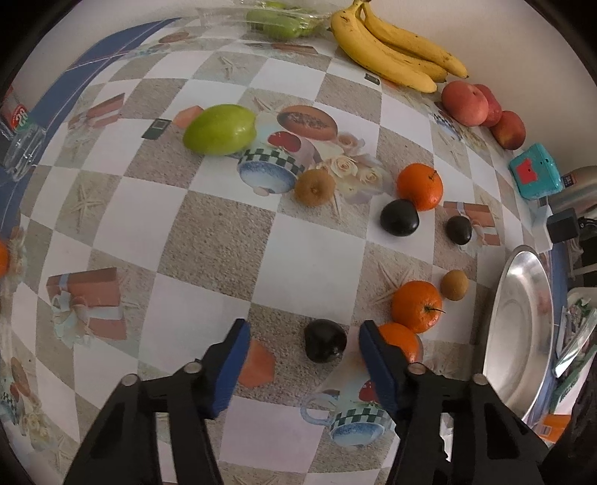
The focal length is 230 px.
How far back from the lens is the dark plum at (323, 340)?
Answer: 12.5 centimeters from the camera.
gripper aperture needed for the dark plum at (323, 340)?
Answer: About 2.5 centimeters.
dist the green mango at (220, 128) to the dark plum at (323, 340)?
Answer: ~14.6 centimeters
